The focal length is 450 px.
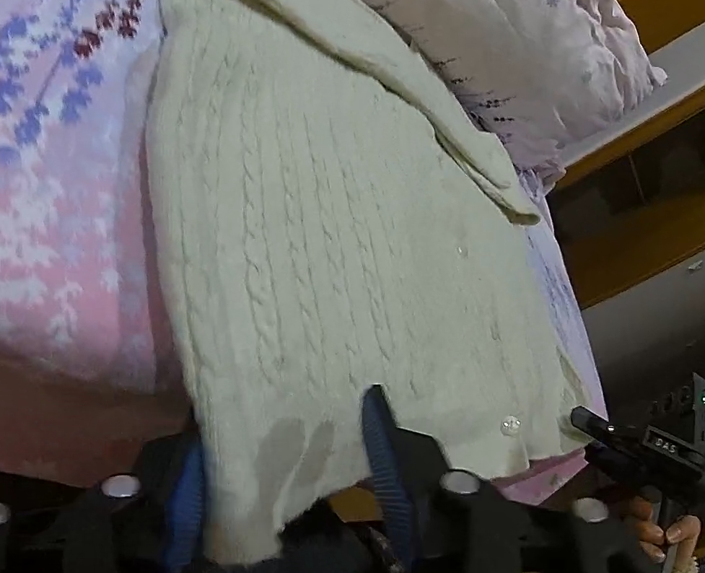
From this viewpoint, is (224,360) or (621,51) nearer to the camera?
(224,360)

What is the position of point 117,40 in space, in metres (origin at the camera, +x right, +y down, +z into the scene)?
(-0.088, -0.098, 0.136)

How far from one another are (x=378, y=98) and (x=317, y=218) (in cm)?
16.7

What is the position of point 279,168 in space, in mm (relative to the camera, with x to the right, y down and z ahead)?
(-28, -46, 167)

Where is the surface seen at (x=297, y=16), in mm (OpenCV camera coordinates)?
(-29, -169, 241)

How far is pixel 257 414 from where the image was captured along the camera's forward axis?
0.116 meters

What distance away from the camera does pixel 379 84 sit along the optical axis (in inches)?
12.43

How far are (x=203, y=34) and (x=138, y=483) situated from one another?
170mm

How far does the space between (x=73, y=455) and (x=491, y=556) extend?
13.3 centimetres

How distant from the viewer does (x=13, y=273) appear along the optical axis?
0.266 feet

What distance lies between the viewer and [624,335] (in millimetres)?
2119

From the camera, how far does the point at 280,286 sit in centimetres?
14.2

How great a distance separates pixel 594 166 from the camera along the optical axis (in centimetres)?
96.9

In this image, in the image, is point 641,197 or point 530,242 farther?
point 641,197

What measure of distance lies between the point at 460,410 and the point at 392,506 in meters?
0.129

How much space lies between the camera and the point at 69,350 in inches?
3.56

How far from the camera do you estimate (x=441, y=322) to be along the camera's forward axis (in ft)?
0.725

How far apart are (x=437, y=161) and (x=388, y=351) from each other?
203 mm

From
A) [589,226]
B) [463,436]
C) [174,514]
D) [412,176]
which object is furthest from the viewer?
[589,226]

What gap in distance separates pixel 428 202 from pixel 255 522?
22.3 centimetres

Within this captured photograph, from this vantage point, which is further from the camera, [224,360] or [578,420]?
[578,420]

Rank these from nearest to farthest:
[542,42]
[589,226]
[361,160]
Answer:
[361,160]
[542,42]
[589,226]

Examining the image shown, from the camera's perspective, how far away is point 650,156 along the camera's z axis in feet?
4.805
